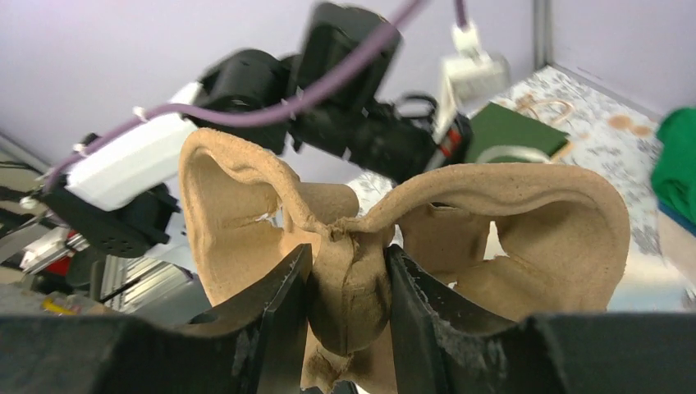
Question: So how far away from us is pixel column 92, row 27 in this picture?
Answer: 0.535 m

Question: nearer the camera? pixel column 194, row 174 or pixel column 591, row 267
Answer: pixel column 591, row 267

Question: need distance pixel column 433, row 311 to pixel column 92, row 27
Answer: 0.681 m

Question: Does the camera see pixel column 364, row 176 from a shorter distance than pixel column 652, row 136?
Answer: no

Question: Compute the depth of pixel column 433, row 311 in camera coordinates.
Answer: 0.074 m

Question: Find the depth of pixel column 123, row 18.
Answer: 0.540 m

